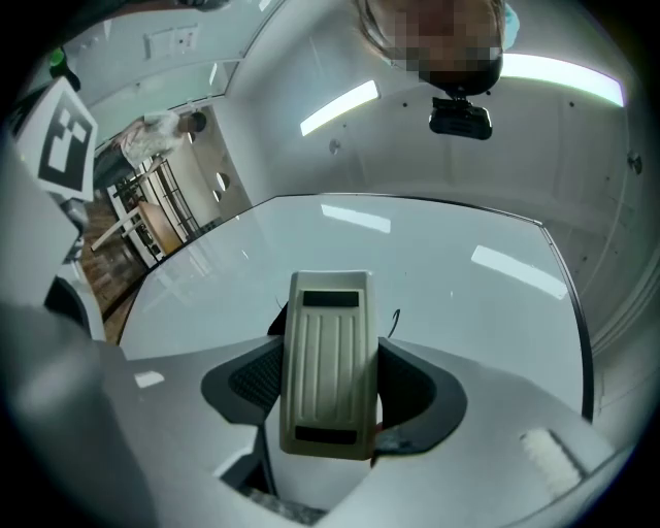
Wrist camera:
camera to pixel <363, 281> distance pls 10.5 cm
pixel <452, 320> further than 30 cm from cam
Reply YES or NO. NO
Tell me if pixel <401, 306> is farther away than pixel <380, 344>. Reply YES or NO. YES
Would pixel <334, 405> be farther from the viewpoint than pixel <310, 156>? Reply YES or NO. NO
Work out how far pixel <330, 367> is from the camera's viewpoint. 8.5 cm
Can you estimate how far pixel <452, 320> is from pixel <334, 405>? 15.2 cm
